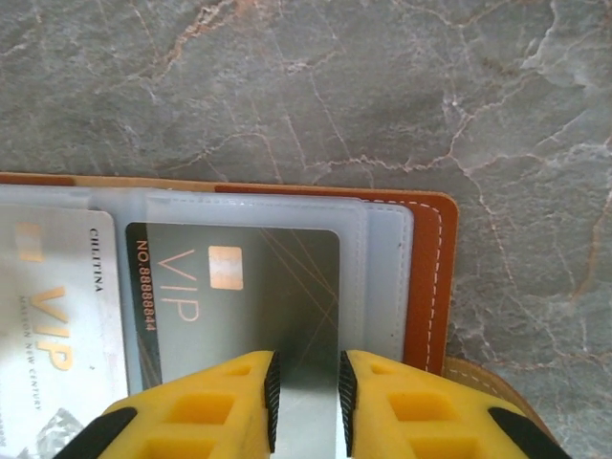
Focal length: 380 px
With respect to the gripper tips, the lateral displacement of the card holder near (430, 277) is 3 centimeters right.
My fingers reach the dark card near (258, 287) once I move 1 centimeter left, 2 centimeters up and 1 centimeter forward.
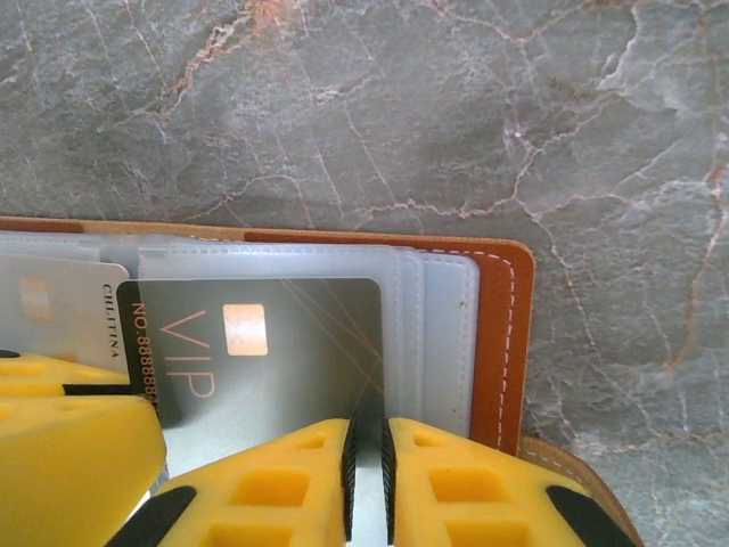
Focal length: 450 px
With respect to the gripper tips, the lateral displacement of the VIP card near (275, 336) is 2 centimeters left.
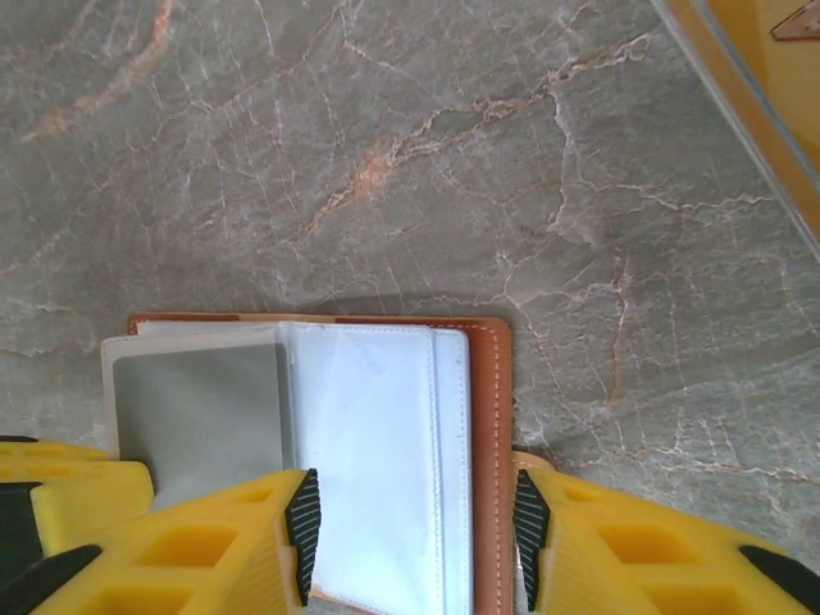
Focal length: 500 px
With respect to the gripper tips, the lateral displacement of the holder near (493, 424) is 2 centimeters right.
